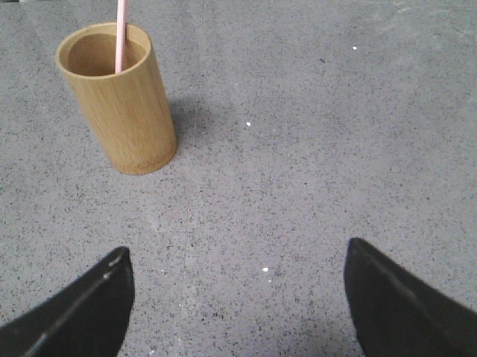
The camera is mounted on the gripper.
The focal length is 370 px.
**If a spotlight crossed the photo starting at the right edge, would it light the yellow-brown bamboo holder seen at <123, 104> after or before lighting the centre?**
After.

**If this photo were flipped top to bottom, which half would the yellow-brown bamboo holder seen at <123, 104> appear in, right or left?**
Left.

